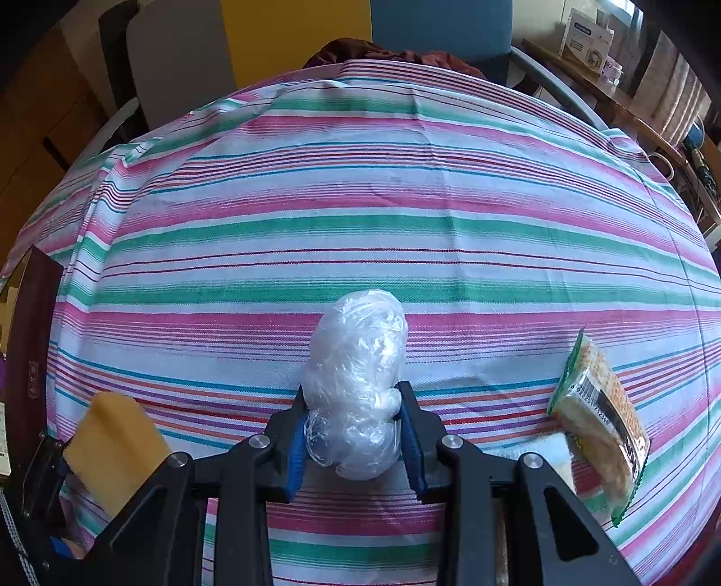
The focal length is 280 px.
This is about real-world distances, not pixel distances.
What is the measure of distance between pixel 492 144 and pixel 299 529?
0.295 meters

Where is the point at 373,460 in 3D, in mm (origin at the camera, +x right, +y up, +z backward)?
(7, -54, -92)

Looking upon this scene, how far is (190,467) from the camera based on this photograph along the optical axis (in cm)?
6.2

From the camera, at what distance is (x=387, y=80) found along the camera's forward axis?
7.76 inches

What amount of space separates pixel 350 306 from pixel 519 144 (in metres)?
0.226

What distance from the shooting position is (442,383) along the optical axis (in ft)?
0.402

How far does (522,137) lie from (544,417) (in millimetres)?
244

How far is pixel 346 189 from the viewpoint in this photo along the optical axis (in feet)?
0.546

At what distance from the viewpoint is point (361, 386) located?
96 millimetres

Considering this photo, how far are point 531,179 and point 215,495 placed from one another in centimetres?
26.7

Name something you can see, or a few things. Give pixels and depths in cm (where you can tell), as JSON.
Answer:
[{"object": "green-edged snack packet", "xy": [600, 419]}, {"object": "white plastic-wrapped ball", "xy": [356, 379], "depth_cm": 9.7}]

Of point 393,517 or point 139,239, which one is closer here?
point 393,517

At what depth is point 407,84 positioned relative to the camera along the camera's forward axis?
7.53 inches

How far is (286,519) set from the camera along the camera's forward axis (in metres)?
0.100

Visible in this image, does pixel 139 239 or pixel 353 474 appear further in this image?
pixel 139 239

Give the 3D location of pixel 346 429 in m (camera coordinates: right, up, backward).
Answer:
(-0.003, -0.040, -0.091)

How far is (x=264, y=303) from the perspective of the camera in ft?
0.462

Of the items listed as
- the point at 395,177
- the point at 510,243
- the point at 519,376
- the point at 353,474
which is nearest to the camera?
the point at 353,474
